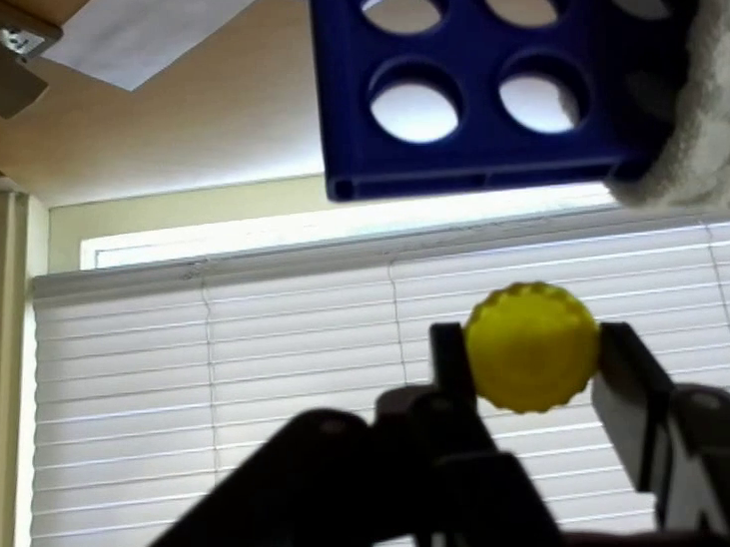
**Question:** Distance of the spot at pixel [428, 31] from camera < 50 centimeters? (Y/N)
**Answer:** Y

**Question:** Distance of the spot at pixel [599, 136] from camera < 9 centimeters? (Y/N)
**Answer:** N

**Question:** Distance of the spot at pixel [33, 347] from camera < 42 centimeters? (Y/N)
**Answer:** N

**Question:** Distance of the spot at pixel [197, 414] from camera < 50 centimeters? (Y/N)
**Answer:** N

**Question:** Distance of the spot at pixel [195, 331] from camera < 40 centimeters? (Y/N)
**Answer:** N

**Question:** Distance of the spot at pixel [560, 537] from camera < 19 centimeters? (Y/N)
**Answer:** Y

